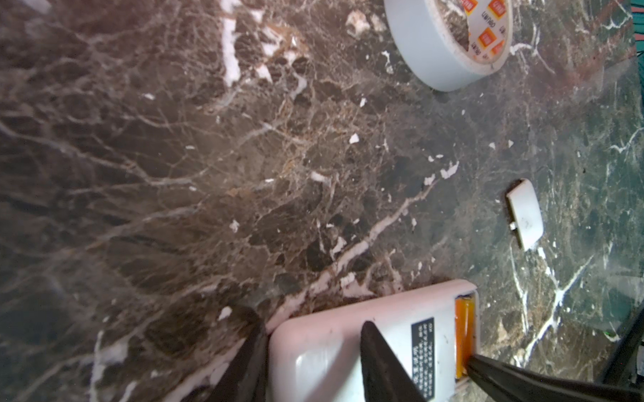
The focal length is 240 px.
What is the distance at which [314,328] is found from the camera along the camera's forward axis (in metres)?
0.093

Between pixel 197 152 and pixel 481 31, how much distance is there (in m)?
0.203

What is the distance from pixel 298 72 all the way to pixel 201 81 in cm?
4.3

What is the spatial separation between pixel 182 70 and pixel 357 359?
0.125 metres

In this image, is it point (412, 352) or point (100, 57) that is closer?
point (100, 57)

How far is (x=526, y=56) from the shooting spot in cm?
22.6

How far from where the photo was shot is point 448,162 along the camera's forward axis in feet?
0.536

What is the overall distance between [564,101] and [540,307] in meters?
0.204

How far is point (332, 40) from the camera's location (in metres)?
0.120

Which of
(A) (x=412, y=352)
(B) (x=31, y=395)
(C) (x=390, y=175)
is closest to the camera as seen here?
(B) (x=31, y=395)

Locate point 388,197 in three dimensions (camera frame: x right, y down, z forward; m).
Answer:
(0.036, -0.002, 0.135)

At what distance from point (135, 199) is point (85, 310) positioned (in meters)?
0.034

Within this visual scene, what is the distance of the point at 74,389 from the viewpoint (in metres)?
0.069

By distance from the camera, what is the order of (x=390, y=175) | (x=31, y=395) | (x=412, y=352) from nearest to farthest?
1. (x=31, y=395)
2. (x=412, y=352)
3. (x=390, y=175)

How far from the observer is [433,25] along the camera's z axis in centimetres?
12.4

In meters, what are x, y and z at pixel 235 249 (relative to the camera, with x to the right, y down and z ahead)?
(-0.035, 0.018, 0.094)

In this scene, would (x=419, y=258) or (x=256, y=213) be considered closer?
(x=256, y=213)

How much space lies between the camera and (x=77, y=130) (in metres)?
0.071

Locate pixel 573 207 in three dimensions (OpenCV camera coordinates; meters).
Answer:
(0.265, 0.007, 0.266)

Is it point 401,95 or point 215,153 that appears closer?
point 215,153

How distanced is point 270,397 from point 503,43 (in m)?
0.222

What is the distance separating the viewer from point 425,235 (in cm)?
14.9

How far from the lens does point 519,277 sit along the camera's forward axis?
0.204 metres
